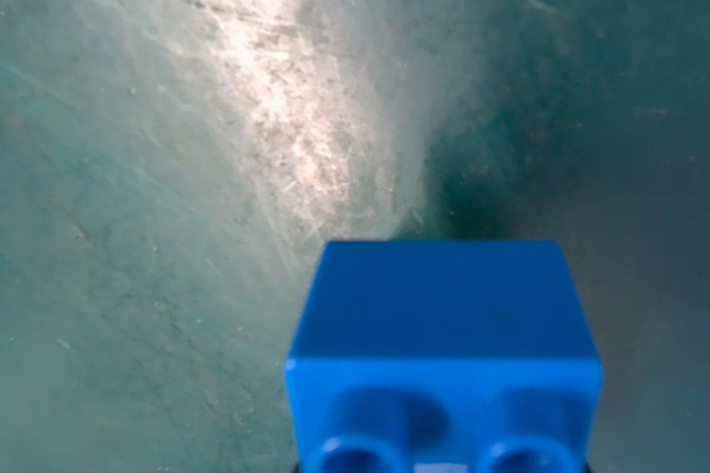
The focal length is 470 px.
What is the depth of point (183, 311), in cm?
13.0
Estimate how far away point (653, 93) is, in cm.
9.4
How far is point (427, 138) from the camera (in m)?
0.10
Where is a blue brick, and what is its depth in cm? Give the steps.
Pixel: (441, 366)
Edges: (292, 417), (592, 417)
Size in pixels = 592 − 292 = 300 px
Real size ≈ 4.0 cm
Distance = focal length × real size / size in pixels = 470 × 4.0 / 300 = 6.3 cm
